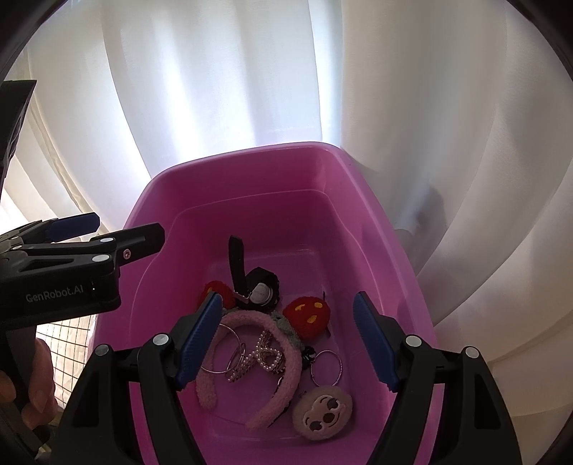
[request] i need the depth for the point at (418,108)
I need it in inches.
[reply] 6.1
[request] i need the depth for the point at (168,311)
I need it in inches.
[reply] 9.3
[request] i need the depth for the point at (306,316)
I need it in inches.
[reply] 10.2
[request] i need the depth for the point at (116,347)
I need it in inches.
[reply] 5.3
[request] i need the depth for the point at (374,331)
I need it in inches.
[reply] 3.3
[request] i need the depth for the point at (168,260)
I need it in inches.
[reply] 10.1
